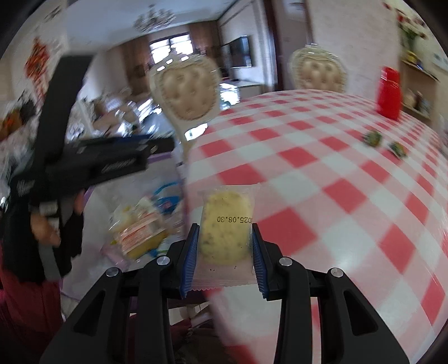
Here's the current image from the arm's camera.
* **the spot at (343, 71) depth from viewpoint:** 95.7 cm.
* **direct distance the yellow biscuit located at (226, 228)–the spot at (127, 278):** 7.2 cm.
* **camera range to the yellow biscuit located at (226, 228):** 11.7 cm.
